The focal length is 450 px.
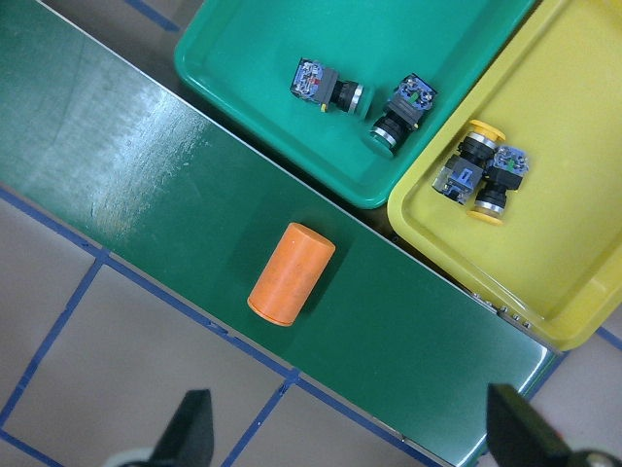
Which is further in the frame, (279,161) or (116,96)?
(279,161)

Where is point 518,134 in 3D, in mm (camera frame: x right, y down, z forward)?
(213, -102, 468)

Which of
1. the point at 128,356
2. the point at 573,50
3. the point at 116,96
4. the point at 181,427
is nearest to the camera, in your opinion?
the point at 181,427

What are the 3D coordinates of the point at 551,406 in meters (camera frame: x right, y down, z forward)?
(0.275, 0.199, 0.519)

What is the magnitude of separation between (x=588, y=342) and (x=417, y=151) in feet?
0.97

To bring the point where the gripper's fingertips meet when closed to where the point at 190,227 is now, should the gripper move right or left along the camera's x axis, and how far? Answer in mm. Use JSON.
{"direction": "left", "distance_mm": 123}

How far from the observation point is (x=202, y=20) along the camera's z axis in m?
0.43

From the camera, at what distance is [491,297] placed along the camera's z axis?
468mm

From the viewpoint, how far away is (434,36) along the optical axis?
1.483ft

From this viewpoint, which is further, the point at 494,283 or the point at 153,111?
the point at 494,283

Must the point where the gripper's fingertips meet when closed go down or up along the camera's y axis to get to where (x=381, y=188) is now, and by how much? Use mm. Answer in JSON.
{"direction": "up", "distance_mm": 104}

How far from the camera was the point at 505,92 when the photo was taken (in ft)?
1.51

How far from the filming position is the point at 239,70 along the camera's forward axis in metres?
0.45

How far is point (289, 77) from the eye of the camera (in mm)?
457

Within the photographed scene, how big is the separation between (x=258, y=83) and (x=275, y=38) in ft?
0.15

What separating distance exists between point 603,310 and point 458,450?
21.0cm

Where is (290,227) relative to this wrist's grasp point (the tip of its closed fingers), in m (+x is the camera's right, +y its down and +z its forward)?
(-0.032, -0.063, 0.232)

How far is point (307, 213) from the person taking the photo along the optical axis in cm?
41.2

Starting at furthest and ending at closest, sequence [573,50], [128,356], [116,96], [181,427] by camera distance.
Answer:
[128,356], [573,50], [116,96], [181,427]

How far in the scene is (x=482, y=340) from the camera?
0.43 metres

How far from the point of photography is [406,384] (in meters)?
0.44

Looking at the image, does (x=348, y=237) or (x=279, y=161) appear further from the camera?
(x=279, y=161)

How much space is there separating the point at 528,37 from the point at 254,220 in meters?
0.31

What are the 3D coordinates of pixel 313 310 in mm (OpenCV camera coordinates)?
(0, 73, 425)

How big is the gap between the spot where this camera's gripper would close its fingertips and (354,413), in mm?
385

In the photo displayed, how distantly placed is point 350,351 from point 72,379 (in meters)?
0.32

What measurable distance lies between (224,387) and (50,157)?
297 millimetres
